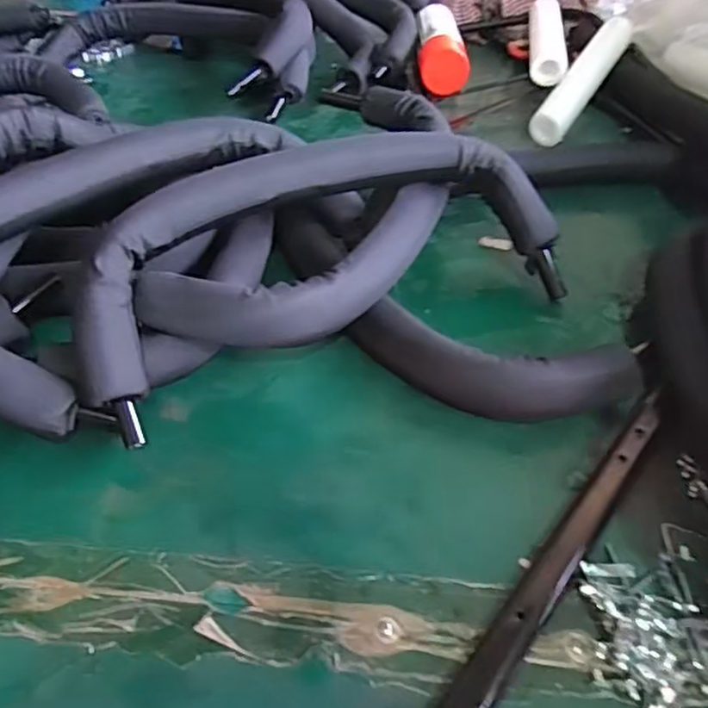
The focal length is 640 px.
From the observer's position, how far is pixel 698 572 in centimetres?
39.3

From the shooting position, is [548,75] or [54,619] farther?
[548,75]

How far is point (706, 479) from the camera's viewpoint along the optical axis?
1.415 ft

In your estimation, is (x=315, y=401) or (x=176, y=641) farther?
(x=315, y=401)

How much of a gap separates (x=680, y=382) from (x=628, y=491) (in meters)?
0.091

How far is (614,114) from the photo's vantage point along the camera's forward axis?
0.841 m

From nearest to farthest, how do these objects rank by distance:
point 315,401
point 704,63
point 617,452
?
point 617,452 < point 315,401 < point 704,63

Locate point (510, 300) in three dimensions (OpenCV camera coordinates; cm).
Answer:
(14.4, -5.0, 58.9)

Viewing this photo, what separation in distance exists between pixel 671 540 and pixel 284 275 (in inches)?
15.98

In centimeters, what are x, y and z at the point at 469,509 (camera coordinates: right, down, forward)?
(7.8, 10.5, 43.4)

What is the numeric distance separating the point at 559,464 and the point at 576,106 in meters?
0.550

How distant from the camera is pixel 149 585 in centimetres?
39.7

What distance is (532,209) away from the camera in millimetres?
570

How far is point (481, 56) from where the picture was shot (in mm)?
1034

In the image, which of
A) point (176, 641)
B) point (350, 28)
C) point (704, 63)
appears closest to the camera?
point (176, 641)

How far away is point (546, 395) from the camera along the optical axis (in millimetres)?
464

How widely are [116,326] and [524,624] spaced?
330mm

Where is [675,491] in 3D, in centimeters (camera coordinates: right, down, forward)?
(21.9, 9.4, 43.7)

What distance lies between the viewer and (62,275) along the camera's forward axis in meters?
0.550

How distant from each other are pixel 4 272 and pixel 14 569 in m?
0.267

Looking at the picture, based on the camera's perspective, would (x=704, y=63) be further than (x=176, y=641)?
Yes

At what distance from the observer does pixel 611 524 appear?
41.8cm

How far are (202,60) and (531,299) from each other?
75.6 centimetres
